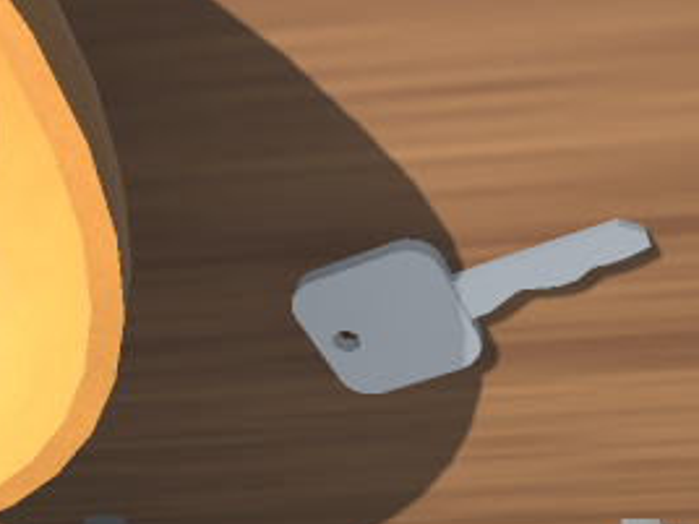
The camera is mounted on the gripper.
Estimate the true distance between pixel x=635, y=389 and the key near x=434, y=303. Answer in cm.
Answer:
They're about 3.7 cm apart.
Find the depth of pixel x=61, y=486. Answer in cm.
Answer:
Somewhere near 14.9 cm.
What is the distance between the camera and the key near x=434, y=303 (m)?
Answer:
Estimated at 0.111 m.
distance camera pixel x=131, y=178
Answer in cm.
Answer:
10.9 cm.
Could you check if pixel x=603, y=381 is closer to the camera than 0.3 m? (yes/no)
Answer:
yes
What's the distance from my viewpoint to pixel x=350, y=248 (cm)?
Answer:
I'd estimate 11.1 cm.
